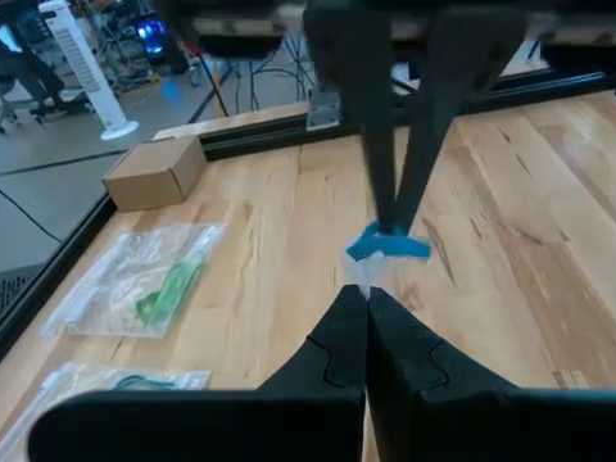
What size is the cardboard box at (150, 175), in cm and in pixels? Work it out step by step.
Actual size ≈ 14.1 cm
Edges: (106, 185), (206, 163)
Size in pixels = √((206 − 106)² + (185 − 163)²) = 102 px
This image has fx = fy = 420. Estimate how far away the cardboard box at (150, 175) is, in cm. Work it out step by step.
Depth = focal length × actual size / size in pixels = 420 × 14.1 / 102 = 58.1 cm
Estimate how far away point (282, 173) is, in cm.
57.2
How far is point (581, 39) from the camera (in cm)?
14.9
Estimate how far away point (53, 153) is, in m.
3.180
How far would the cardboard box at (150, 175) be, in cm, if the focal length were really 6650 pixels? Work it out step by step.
Depth = focal length × actual size / size in pixels = 6650 × 14.1 / 102 = 919.3 cm
